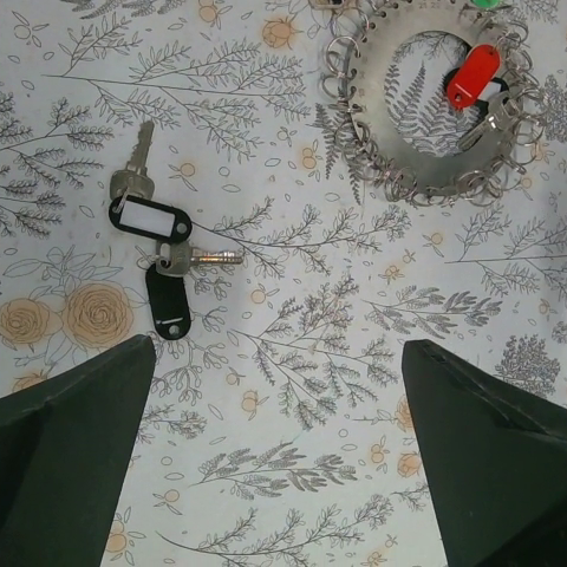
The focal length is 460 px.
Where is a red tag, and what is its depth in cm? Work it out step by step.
Location: (480, 67)
Endpoints: (453, 105), (494, 47)
Apparent size = √((494 − 453)² + (105 − 47)²) = 71 px
Real size ≈ 5.0 cm
Depth = focal length × real size ÷ apparent size = 460 × 5.0 ÷ 71 = 32.4 cm
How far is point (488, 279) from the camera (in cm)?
33.7
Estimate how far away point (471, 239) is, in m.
0.332
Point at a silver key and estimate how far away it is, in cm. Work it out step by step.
Location: (175, 259)
Endpoints: (156, 261), (240, 253)
Apparent size = √((240 − 156)² + (261 − 253)²) = 84 px
Real size ≈ 5.1 cm
Depth = focal length × real size ÷ apparent size = 460 × 5.1 ÷ 84 = 27.9 cm
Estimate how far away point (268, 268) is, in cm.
29.5
